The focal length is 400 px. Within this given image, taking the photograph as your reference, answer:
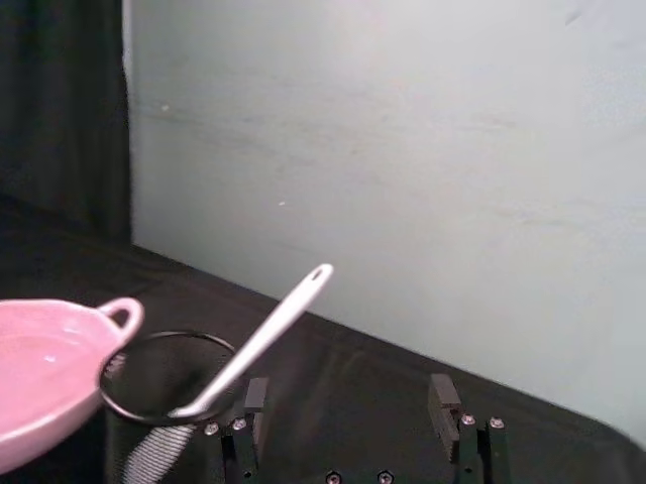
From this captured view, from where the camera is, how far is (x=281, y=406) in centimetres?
38.6

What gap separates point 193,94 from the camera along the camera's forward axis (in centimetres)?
83.7

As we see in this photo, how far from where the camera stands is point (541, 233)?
681 mm

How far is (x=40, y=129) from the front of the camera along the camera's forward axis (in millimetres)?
788

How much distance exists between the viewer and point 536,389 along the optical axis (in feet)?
2.59

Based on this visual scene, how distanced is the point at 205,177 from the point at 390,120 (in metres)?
0.44

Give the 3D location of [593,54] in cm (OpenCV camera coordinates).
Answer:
(39.2, -27.3, 57.2)

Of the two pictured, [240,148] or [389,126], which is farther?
[240,148]

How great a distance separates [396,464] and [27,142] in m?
0.88

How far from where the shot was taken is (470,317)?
0.79 metres

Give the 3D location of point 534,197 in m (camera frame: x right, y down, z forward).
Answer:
(0.357, -0.077, 0.666)

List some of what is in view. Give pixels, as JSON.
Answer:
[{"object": "spoon", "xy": [264, 337]}]

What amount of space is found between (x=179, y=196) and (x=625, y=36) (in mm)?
883

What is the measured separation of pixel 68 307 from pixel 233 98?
0.57 m

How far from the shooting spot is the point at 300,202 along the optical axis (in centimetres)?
83.5

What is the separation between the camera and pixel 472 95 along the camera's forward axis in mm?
646

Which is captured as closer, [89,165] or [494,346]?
[494,346]

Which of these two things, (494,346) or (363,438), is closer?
(363,438)
